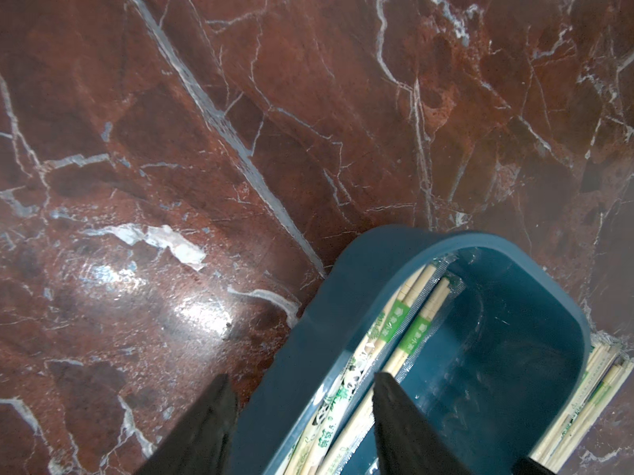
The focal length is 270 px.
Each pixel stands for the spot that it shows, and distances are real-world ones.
- Between the point at x=161, y=166 and the point at x=407, y=74, how far is it?
- 0.139 m
- Camera-to-point at x=497, y=54 range?
- 0.167 m
- What depth would a depth sensor at the camera report for the point at x=407, y=367?
- 0.204 m
- How far does the point at x=541, y=272 sit from the point at x=441, y=45?
- 0.125 m
- The point at x=161, y=166 vs the point at x=407, y=74: is the first one farther from the camera?
- Nope
- The point at x=441, y=45: less than 0.071 m from camera?
- Nope
